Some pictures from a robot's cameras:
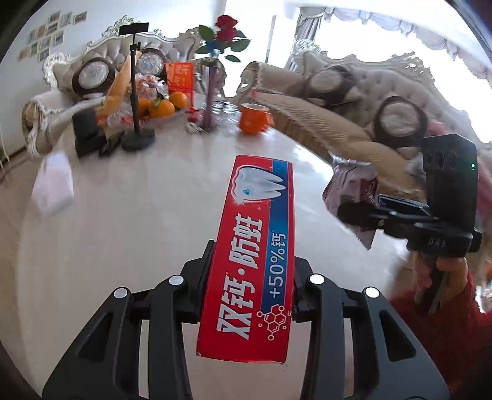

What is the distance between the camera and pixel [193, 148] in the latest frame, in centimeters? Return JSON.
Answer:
{"value_cm": 43.7}
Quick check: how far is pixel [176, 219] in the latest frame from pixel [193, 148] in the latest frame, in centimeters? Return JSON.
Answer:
{"value_cm": 23.0}
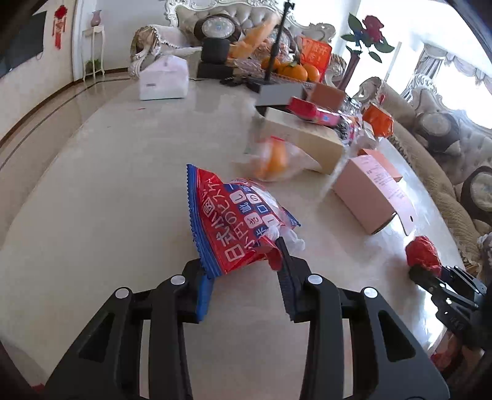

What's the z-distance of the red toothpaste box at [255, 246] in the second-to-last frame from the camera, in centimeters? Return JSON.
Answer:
{"value_cm": 8.6}
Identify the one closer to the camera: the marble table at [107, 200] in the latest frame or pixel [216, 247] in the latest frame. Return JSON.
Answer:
{"value": "pixel [216, 247] in the latest frame"}
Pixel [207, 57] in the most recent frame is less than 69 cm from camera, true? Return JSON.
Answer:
{"value": true}
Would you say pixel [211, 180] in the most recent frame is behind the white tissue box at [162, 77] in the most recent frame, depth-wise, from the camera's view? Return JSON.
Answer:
{"value": false}
